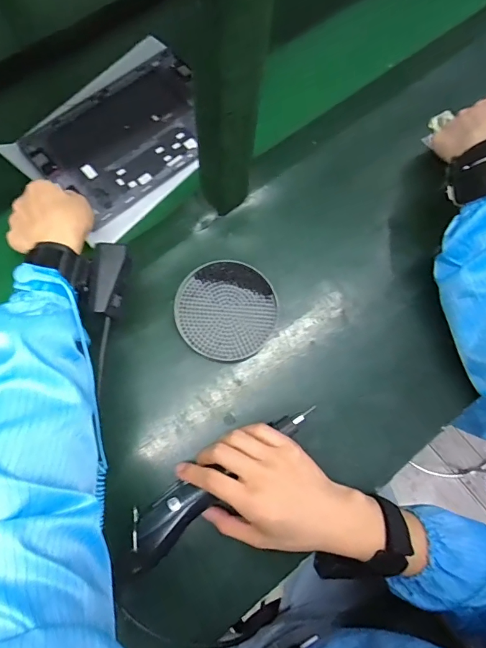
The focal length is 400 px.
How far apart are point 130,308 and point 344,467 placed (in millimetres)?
301

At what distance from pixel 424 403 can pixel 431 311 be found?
0.10 m

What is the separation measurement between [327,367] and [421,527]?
17.7 cm

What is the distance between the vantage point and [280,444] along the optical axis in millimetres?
389

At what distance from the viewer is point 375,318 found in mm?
477

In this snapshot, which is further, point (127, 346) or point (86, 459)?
point (127, 346)

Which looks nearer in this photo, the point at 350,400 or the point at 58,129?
the point at 350,400

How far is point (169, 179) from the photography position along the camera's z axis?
0.50 m

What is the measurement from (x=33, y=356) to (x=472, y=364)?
425mm

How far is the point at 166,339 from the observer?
18.71 inches

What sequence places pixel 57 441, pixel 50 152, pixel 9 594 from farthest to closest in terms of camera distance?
pixel 50 152
pixel 57 441
pixel 9 594

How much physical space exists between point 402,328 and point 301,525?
24.2 cm

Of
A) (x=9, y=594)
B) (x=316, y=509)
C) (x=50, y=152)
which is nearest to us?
(x=9, y=594)

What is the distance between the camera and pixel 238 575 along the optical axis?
421mm

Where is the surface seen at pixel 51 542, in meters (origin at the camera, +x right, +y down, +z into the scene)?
(-0.116, 0.132, 0.244)

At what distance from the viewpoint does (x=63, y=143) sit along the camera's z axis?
518 millimetres

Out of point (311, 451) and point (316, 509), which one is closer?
point (316, 509)

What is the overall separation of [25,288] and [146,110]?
1.125 ft

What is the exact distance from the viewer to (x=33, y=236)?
1.294 feet

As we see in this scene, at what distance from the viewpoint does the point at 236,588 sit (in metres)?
0.42

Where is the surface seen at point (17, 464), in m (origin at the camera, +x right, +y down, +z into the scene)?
(-0.147, 0.090, 0.258)

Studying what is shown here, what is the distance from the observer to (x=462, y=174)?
1.435 feet

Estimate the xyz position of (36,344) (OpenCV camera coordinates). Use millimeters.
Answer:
(-152, 14, 289)
